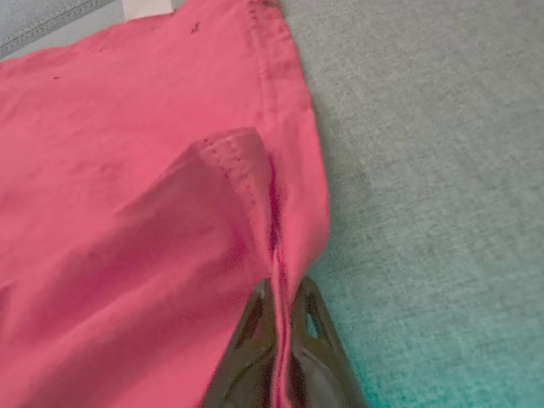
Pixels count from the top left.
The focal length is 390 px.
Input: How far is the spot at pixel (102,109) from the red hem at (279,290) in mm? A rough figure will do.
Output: 130 millimetres
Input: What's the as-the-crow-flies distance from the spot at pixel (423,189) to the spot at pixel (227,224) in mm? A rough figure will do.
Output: 58 millimetres
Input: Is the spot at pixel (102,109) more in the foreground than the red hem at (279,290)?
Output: No
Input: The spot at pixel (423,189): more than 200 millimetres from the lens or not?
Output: No
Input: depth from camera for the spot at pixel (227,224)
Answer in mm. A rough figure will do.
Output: 109 millimetres
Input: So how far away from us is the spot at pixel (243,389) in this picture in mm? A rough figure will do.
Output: 67 millimetres
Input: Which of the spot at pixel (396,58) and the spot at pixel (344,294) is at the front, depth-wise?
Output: The spot at pixel (344,294)
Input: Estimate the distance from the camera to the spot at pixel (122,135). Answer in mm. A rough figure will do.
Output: 163 millimetres
